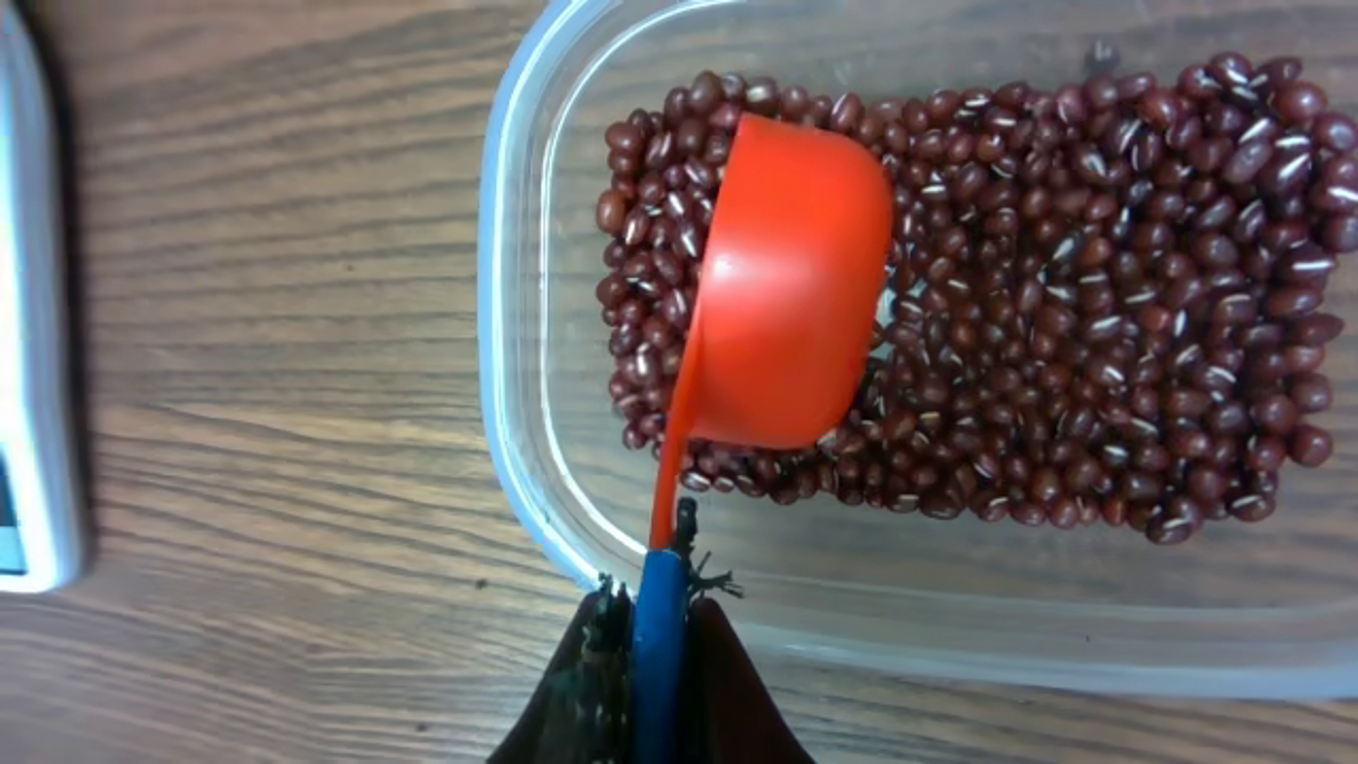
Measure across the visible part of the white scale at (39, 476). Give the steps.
True size ≈ 16.2 cm
Edge pixels: (42, 79), (42, 591)
Size in the image = 591 - 79 = 512 px
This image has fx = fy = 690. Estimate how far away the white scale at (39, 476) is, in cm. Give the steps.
Distance from the camera = focal length · true size / size in the image = 690 · 16.2 / 512 = 21.8 cm
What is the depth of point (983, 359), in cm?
14.8
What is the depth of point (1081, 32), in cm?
16.1
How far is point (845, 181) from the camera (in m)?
0.12
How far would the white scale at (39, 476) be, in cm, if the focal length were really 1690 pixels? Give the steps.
Distance from the camera = focal length · true size / size in the image = 1690 · 16.2 / 512 = 53.5 cm
